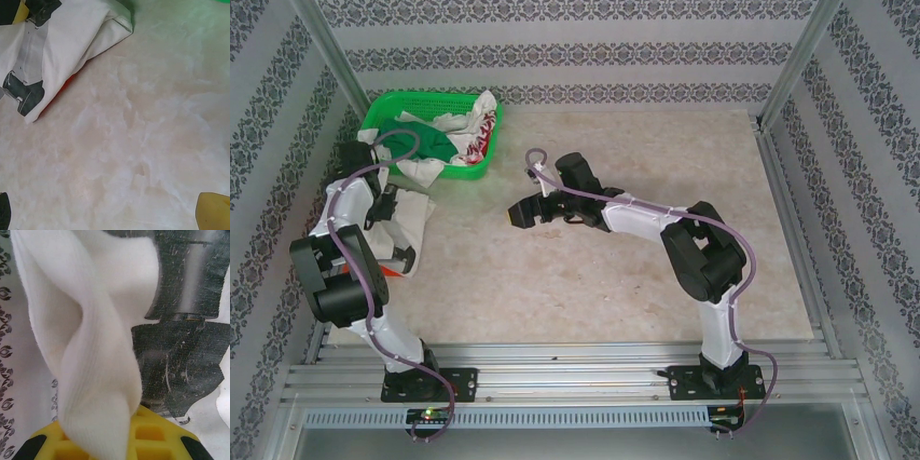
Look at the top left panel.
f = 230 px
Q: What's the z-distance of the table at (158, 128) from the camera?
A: 23.3 cm
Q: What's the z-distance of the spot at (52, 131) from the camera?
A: 33.2 cm
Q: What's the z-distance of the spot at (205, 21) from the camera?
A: 25.7 cm
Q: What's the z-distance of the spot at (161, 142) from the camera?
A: 22.4 cm
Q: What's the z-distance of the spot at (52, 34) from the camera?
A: 32.8 cm
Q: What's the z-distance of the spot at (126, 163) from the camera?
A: 23.7 cm
